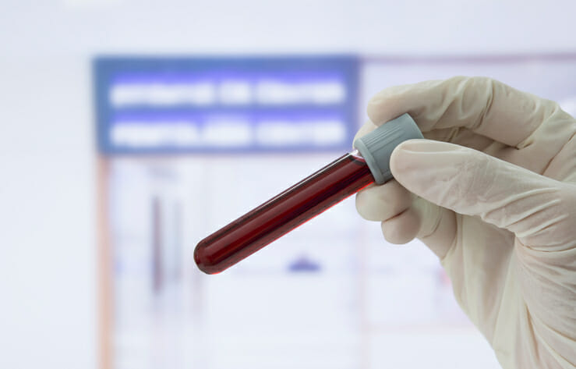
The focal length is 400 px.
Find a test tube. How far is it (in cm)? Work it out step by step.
Pixel: (306, 198)
Edges: (199, 267), (417, 126)
Span in the image = sqrt((417 - 199)^2 + (267 - 126)^2) = 260 px
Actual span ≈ 7.6 cm
Distance from the camera = focal length * actual span / span in the image = 400 * 7.6 / 260 = 11.7 cm
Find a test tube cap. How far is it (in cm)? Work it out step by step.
Pixel: (386, 144)
Edges: (368, 167), (409, 115)
Span in the image = sqrt((409 - 368)^2 + (167 - 115)^2) = 66 px
Actual span ≈ 2.1 cm
Distance from the camera = focal length * actual span / span in the image = 400 * 2.1 / 66 = 12.7 cm
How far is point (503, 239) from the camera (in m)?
0.153
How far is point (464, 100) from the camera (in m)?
0.143
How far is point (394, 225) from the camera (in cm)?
14.9
